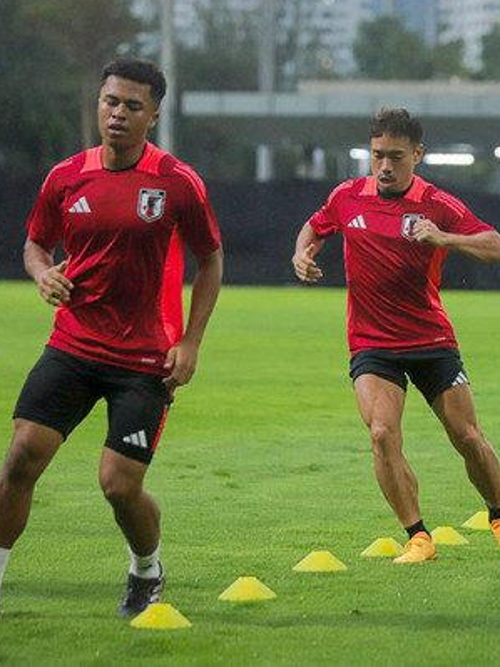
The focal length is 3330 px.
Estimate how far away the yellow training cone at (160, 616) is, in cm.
1218.7
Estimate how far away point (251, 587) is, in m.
13.211
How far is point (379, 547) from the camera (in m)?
15.234
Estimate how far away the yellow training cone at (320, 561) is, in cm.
1448.4
